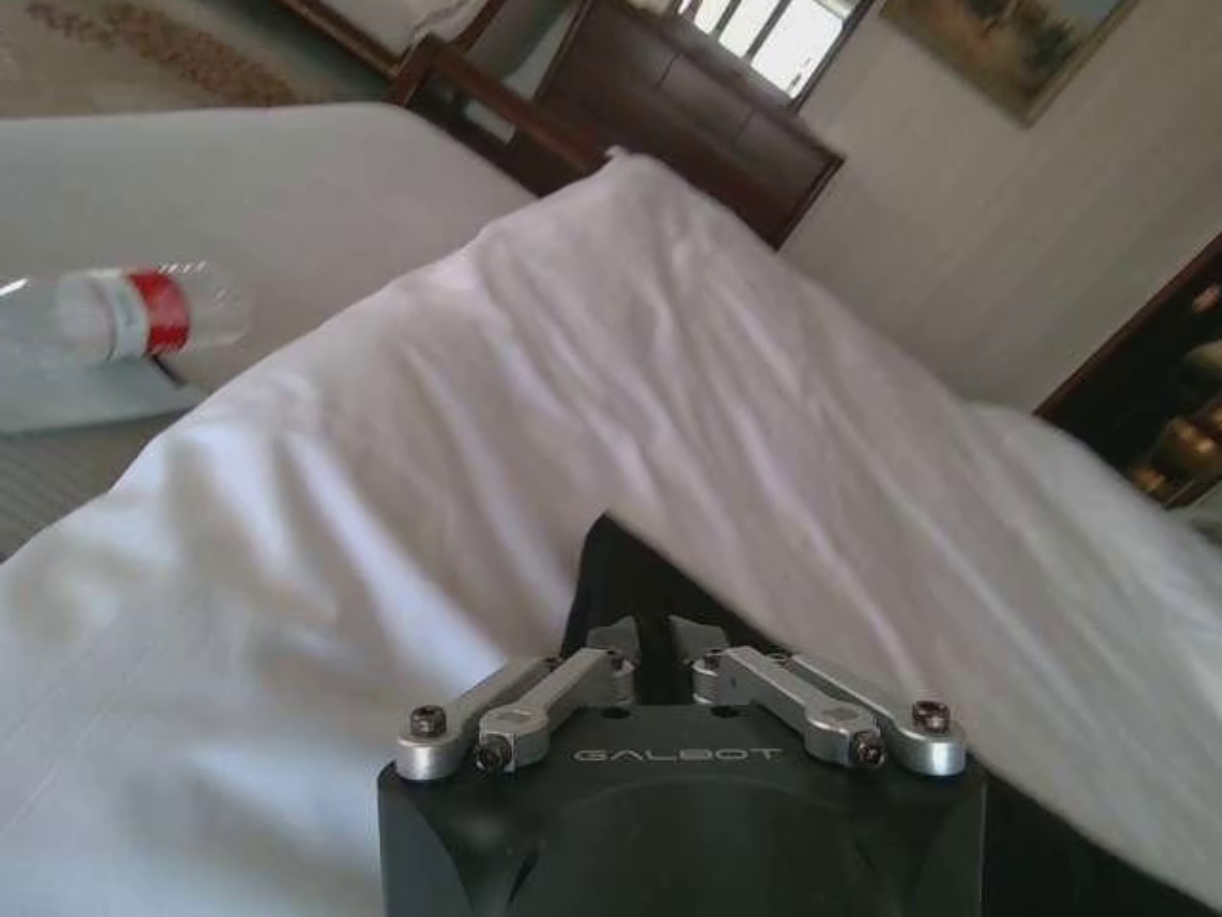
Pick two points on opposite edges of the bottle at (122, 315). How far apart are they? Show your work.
Physical size: about 6.0 cm
Edge pixels: (118, 271), (127, 358)
Apparent size = sqrt((127 - 118)^2 + (358 - 271)^2) = 87 px
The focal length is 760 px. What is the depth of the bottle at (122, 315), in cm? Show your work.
Distance = focal length * physical size / apparent size = 760 * 6.0 / 87 = 52.4 cm
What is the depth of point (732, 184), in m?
3.01
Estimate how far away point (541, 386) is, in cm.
48.9
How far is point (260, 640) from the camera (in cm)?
24.3
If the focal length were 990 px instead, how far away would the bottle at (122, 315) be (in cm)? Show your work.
Distance = focal length * physical size / apparent size = 990 * 6.0 / 87 = 68.3 cm
